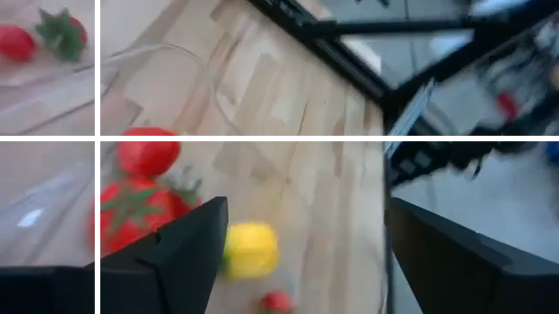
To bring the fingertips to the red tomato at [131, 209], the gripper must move 11 centimeters to the left, 4 centimeters down and 7 centimeters forward.
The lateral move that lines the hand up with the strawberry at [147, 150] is 12 centimeters to the left.
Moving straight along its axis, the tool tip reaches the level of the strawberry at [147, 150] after 11 centimeters.
